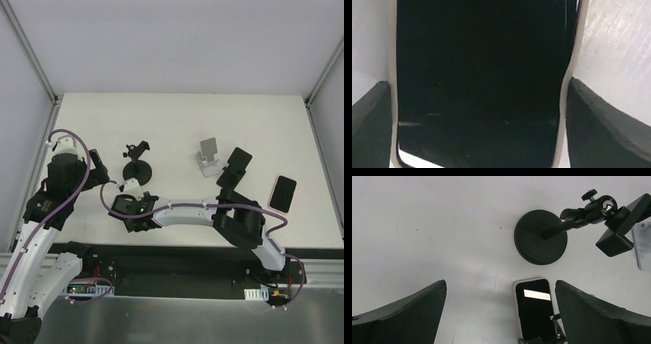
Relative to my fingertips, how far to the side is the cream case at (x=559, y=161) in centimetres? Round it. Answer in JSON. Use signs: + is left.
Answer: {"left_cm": -4}
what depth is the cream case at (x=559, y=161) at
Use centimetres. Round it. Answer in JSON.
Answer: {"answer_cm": 16}
